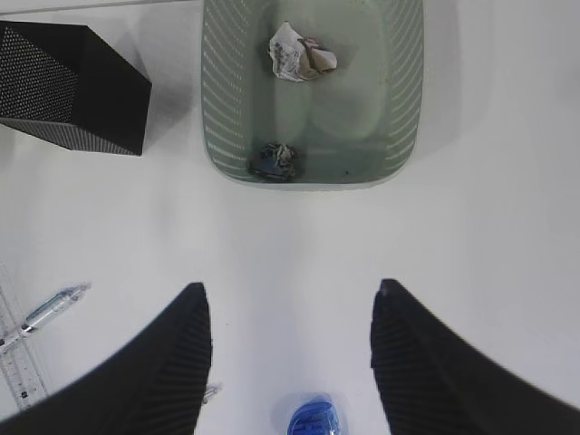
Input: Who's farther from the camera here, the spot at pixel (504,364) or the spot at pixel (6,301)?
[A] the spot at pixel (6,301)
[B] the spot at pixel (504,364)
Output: A
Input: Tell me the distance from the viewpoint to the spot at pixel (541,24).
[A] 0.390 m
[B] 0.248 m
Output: A
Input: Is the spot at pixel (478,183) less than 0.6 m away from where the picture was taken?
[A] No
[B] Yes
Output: B
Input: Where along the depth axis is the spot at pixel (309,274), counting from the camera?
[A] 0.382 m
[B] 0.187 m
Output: A
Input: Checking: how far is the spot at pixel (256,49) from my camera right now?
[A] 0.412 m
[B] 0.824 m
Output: A
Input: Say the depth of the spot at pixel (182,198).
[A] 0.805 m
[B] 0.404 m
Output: B
